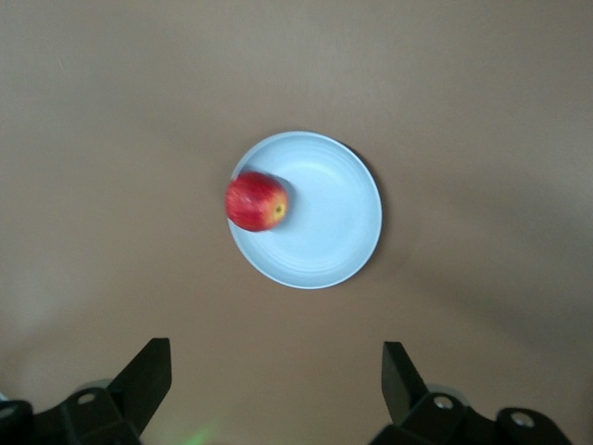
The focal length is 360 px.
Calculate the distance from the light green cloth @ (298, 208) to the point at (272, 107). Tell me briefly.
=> There isn't a light green cloth in this view.
Locate an apple and estimate the distance from the camera (mm).
=> (256, 201), 406 mm
From where this photo was taken, how far away is the point at (374, 299)? Tell me briefly.
=> I'd estimate 472 mm.
Determine whether the point at (1, 242) is located at a distance greater than 400 mm from the camera. Write 1 for yes and 0 for no.
=> 1
